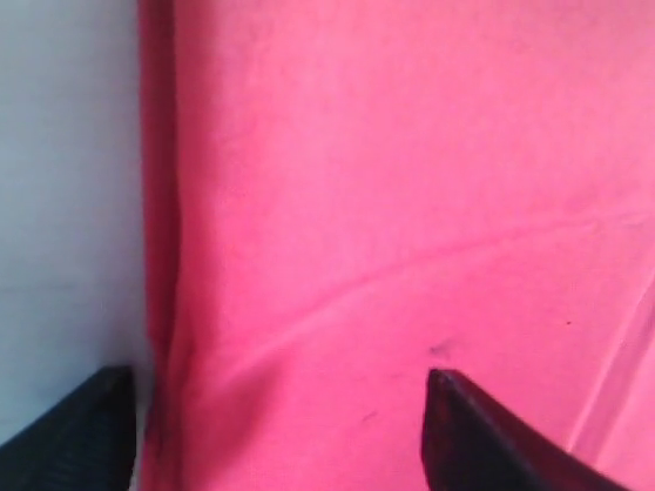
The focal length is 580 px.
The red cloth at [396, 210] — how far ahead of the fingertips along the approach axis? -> 41 mm from the fingertips.
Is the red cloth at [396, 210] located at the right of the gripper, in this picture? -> yes
